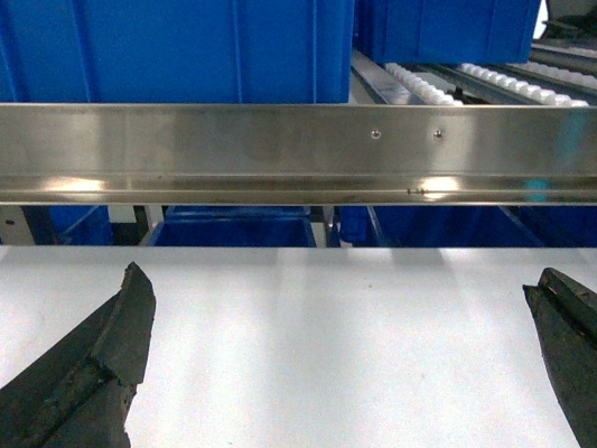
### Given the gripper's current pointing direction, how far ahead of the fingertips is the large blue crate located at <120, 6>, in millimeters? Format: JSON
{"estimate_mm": 325}

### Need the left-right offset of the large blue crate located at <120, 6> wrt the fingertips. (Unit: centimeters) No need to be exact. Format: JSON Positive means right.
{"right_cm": -16}

